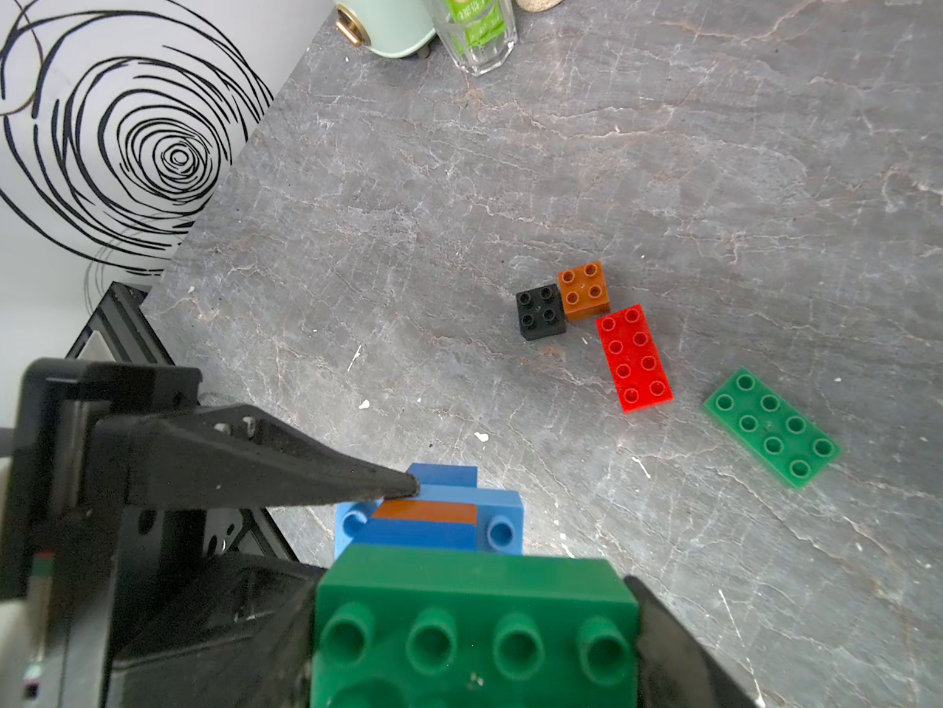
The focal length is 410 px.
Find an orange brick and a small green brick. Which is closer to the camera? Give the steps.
Orange brick: pixel (582, 282), depth ≈ 29.8 cm
Small green brick: pixel (801, 449), depth ≈ 22.9 cm
Comparison: 22.9 < 29.8
Answer: small green brick
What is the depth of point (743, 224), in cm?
28.2
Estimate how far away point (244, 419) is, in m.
0.150
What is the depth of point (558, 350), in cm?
31.3
